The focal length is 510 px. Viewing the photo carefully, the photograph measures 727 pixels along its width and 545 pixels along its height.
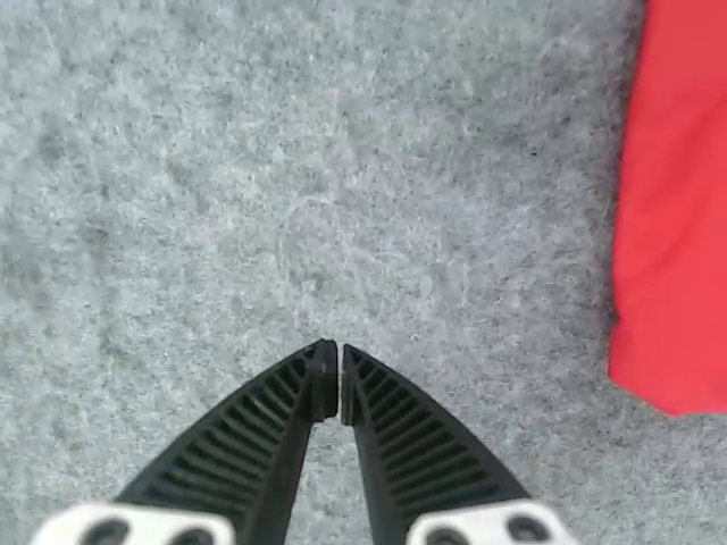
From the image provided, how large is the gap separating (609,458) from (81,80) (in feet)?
0.820

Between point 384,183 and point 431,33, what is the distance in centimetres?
5.2

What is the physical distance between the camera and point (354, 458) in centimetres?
21.7

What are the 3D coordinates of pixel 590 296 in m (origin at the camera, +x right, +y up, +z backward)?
(0.083, -0.009, -0.198)

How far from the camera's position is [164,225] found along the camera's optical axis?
0.190m

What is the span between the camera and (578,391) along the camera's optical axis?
0.209 m

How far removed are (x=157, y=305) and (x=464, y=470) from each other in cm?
15.0

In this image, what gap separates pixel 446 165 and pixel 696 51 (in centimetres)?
8.3

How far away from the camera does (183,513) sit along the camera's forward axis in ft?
0.248

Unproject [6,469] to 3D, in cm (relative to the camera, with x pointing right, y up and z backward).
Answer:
(-15.7, -8.4, -21.7)

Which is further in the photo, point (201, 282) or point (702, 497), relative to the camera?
point (702, 497)

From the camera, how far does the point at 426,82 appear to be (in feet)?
0.582

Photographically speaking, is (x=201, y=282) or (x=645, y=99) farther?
(x=201, y=282)

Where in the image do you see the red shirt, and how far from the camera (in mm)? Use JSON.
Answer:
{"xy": [676, 206], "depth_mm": 168}

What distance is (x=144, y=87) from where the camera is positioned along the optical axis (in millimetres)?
177

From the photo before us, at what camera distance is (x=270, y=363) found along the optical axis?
0.672 feet

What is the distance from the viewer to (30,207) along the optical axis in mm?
188

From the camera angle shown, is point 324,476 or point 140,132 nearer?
point 140,132
